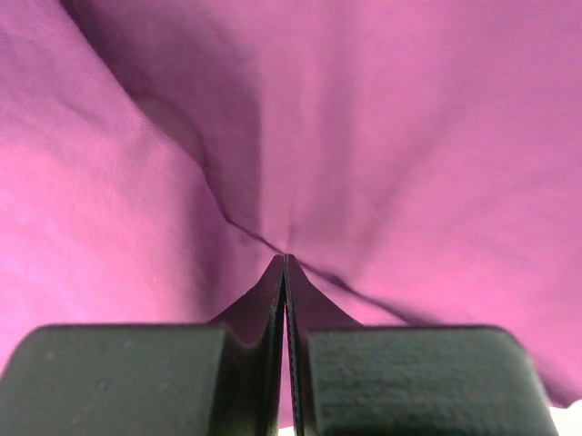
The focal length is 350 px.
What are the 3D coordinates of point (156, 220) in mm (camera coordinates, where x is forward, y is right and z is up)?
(111, -41, -1)

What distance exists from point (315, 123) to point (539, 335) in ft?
0.50

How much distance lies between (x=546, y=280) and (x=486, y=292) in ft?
0.08

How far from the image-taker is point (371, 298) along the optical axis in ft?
0.56

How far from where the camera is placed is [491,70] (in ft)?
0.39

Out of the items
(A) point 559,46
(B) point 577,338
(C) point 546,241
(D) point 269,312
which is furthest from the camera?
(B) point 577,338

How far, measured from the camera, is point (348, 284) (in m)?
0.17

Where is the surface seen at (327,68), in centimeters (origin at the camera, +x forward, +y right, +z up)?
(12.4, 1.4, 5.2)

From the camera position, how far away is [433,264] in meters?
0.16

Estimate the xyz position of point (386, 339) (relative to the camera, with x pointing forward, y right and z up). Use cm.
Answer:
(3.3, 0.9, -1.2)

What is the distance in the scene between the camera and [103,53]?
0.421ft

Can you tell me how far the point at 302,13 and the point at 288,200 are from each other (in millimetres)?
70

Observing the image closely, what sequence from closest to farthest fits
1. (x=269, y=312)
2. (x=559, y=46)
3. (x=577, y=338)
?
(x=269, y=312)
(x=559, y=46)
(x=577, y=338)

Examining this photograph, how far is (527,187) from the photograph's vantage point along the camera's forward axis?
5.43 inches

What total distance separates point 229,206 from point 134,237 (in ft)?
0.16

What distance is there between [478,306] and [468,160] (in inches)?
2.98

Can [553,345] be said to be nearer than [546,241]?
No

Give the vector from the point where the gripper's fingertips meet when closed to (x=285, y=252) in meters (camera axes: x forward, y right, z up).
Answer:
(0.013, 0.000, 0.004)

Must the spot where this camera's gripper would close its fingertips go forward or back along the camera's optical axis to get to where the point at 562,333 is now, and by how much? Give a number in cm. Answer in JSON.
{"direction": "forward", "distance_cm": 2.0}

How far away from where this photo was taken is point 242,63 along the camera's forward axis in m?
0.13

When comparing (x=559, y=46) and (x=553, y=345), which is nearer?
(x=559, y=46)

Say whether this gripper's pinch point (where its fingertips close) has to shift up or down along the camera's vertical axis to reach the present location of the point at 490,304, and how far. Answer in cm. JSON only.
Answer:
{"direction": "down", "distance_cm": 2.2}

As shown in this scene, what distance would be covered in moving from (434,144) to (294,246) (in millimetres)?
72

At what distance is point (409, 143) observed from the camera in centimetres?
13.4

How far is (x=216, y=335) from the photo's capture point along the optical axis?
34 millimetres

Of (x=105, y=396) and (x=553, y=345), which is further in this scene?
(x=553, y=345)

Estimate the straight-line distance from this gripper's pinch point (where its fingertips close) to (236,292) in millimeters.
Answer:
26
